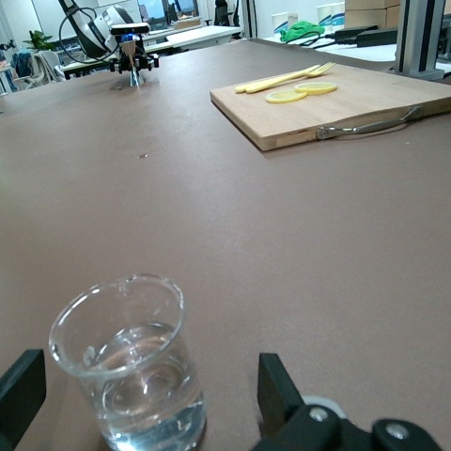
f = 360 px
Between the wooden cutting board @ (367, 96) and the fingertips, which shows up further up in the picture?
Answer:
The wooden cutting board @ (367, 96)
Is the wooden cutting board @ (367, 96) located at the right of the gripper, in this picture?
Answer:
Yep
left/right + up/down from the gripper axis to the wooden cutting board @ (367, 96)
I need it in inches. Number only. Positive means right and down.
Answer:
9.7, -7.4
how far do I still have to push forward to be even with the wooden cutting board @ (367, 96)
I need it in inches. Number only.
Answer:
11.8
